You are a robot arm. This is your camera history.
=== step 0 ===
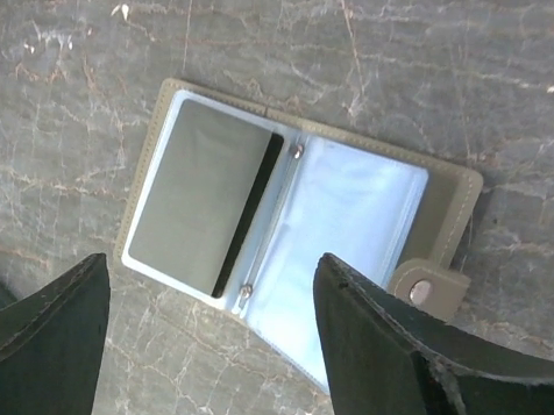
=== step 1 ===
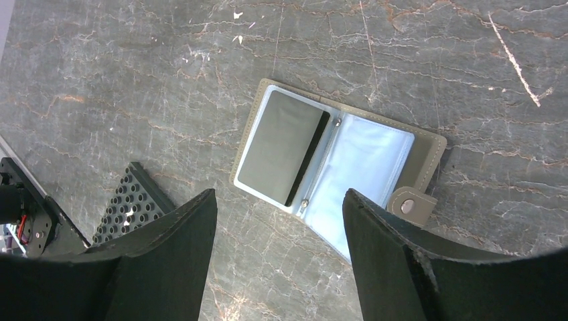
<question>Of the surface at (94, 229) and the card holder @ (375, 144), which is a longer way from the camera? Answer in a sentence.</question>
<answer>The surface at (94, 229) is deeper.</answer>
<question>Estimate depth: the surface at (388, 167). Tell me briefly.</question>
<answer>Maybe 18.6 cm.</answer>
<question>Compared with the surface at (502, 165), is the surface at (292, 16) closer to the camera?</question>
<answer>No</answer>
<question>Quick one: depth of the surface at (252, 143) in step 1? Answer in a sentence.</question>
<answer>It's roughly 25.2 cm from the lens.</answer>
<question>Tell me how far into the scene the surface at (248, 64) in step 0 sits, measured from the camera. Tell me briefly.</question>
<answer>Roughly 25.2 cm.</answer>
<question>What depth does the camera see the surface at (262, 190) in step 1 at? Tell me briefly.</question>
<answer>25.0 cm from the camera.</answer>
